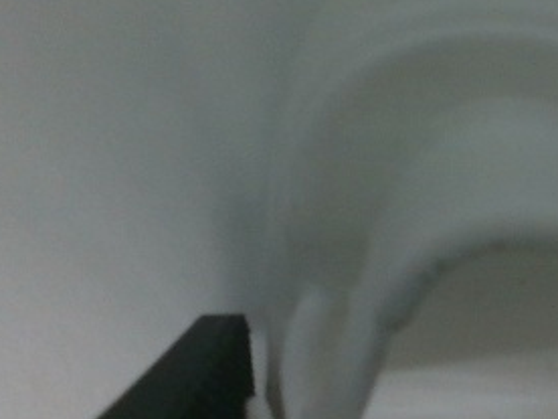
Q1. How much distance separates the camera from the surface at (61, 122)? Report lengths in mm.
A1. Roughly 135 millimetres from the viewpoint.

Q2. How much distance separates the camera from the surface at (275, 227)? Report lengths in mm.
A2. Roughly 135 millimetres from the viewpoint.

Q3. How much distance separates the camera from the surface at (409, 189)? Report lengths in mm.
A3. Roughly 118 millimetres from the viewpoint.

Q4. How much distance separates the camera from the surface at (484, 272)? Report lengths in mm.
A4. Roughly 113 millimetres from the viewpoint.

